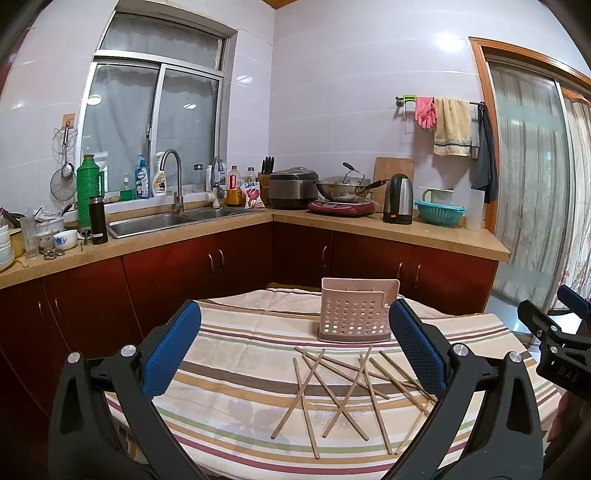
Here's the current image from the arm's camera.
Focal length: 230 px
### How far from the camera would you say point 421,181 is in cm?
121 cm

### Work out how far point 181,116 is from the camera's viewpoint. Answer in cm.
134 cm

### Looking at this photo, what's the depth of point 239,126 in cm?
158 cm

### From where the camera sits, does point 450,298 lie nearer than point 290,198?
yep

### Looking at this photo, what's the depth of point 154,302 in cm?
72 cm

